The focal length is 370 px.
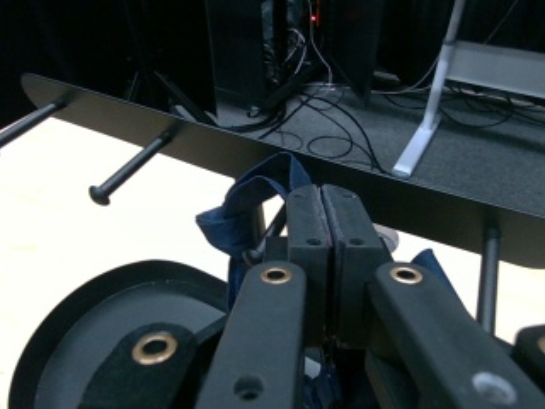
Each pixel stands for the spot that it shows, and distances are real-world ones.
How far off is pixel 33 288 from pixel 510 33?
1.793m

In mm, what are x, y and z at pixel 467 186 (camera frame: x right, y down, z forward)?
(709, -65, 1311)

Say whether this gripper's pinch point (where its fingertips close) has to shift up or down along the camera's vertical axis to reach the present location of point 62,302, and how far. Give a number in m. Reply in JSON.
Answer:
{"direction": "down", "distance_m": 0.069}

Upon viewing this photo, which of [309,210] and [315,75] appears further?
[315,75]

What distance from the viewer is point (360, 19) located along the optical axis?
55.35 inches

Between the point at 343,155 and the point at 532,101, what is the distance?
938 millimetres

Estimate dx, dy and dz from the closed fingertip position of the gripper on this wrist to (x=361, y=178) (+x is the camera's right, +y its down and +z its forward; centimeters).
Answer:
(1.7, -1.6, 1.5)

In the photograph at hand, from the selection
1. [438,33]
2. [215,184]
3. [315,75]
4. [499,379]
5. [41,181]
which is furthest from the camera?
[315,75]

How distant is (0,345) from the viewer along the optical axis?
11.90 inches

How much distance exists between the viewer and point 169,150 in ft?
0.553

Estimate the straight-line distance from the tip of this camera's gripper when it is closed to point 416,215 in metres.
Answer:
0.039

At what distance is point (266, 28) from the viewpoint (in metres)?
1.578

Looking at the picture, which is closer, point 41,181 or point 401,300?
point 401,300

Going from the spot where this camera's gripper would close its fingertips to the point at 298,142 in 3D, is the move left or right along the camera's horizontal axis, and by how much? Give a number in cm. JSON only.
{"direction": "right", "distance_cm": 9.9}

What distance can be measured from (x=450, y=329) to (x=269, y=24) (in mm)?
1726

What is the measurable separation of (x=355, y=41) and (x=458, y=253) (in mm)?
1384

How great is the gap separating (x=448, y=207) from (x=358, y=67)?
1.574m

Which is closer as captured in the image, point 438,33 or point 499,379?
point 499,379

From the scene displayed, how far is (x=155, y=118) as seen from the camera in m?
0.157

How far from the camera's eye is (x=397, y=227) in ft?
0.442

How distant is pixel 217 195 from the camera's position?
415 millimetres

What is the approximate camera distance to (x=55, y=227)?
39.5cm

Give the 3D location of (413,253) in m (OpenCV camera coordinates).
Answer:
(0.130, 0.045, 0.336)

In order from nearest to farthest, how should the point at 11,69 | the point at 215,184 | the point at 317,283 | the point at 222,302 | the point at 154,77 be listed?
1. the point at 317,283
2. the point at 222,302
3. the point at 215,184
4. the point at 11,69
5. the point at 154,77

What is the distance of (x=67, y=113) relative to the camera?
18.9cm

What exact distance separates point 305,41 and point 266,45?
269 mm

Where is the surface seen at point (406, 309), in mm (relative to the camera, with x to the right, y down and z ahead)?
(22, 17, 61)
